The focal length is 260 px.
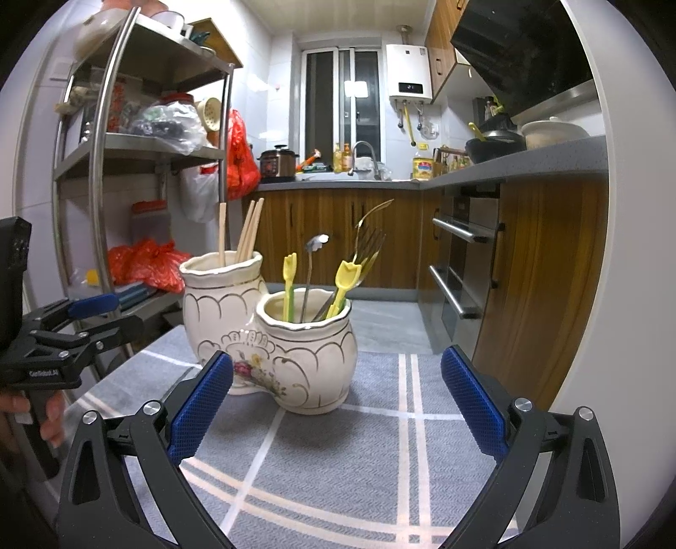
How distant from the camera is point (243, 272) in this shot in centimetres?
21.0

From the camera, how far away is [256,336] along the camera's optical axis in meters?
0.21

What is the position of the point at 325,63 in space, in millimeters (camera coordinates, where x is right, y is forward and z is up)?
(-125, 1852, 2054)

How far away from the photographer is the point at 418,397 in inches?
9.23

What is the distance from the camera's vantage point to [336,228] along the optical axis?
1.65m

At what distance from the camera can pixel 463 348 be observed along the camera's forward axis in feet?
2.34

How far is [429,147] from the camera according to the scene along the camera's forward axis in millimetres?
1723

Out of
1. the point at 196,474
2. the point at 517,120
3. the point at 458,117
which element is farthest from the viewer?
the point at 458,117

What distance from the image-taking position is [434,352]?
110.1 cm

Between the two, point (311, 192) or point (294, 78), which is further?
point (294, 78)

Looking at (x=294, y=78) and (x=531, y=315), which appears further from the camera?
(x=294, y=78)

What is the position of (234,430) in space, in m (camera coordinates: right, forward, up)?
(-0.094, 0.191, -0.135)

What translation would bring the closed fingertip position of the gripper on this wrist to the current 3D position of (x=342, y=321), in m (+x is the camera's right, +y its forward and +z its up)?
(0.002, 0.074, 0.003)

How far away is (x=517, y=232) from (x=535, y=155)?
17.5 cm

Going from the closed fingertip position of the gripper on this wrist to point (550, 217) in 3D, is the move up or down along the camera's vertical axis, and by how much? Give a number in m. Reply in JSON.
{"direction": "up", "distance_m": 0.134}

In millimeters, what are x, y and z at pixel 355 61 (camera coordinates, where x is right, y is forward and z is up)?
(160, 1813, 2062)

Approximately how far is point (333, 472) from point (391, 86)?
2.26 meters

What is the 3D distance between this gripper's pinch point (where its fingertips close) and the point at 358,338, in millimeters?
1218

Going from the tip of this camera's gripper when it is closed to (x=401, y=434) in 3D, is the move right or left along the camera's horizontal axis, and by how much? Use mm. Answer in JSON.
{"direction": "right", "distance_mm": 52}

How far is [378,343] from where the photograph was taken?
1271mm

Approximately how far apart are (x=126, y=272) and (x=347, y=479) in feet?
2.39

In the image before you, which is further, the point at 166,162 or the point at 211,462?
the point at 166,162

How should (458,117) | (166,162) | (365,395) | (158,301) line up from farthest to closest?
(458,117), (166,162), (158,301), (365,395)

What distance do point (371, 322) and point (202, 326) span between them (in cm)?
133.0

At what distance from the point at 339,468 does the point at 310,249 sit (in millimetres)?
206

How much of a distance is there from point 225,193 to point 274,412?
87.4 centimetres

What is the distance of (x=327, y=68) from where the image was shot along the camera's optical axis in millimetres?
1870
